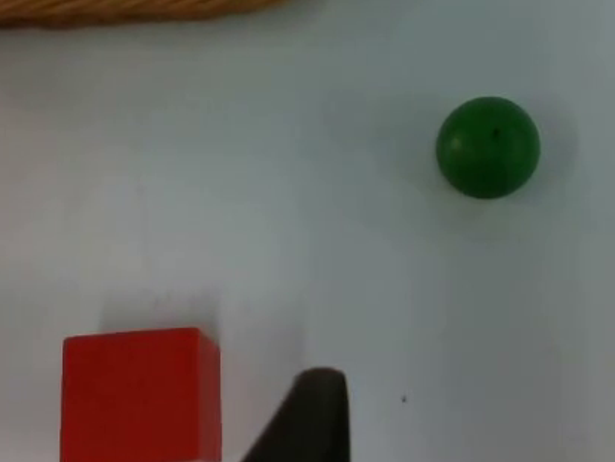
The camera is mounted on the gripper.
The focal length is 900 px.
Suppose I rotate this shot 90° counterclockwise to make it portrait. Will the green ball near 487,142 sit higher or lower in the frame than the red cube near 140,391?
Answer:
higher
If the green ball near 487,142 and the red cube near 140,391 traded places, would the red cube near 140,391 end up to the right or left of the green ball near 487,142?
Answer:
right
